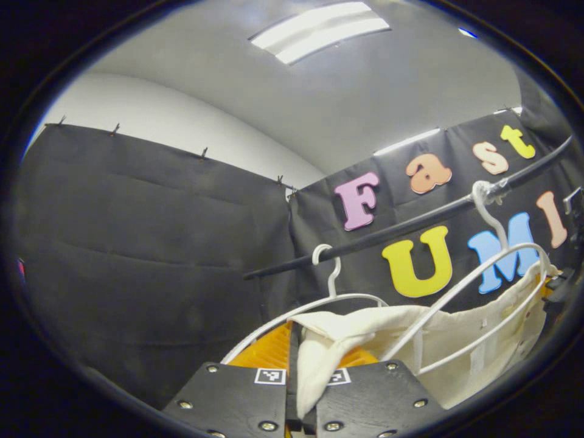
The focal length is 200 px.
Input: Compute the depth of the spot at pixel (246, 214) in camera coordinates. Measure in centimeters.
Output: Approximately 112.0 cm
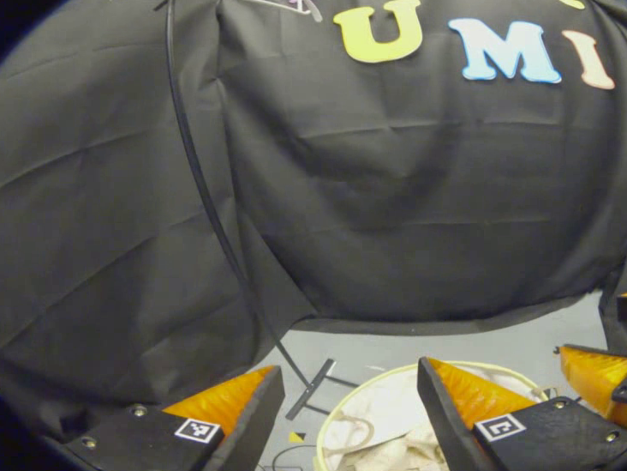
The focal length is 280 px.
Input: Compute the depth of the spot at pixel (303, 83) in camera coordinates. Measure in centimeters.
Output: Approximately 79.2 cm
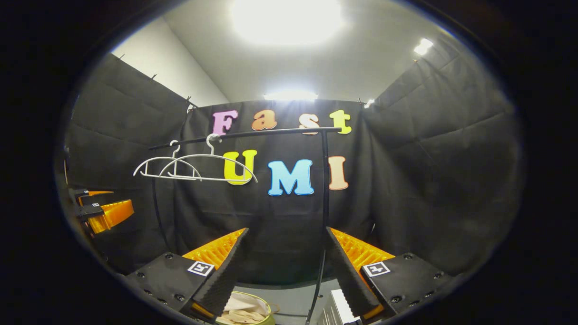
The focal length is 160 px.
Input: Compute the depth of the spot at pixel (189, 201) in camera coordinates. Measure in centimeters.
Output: Approximately 103.7 cm
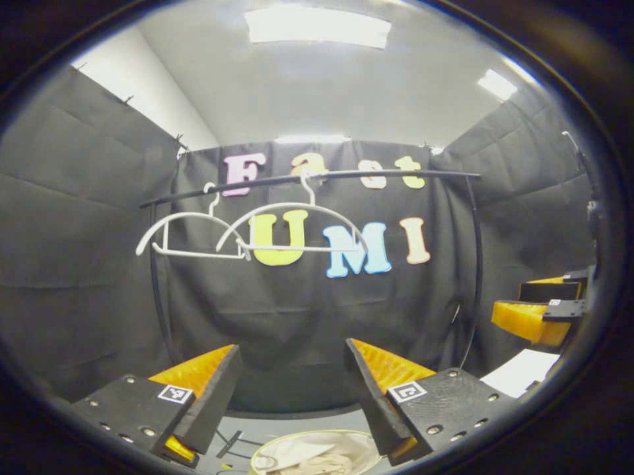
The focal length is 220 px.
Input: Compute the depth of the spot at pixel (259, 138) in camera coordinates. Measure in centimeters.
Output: Approximately 274.8 cm
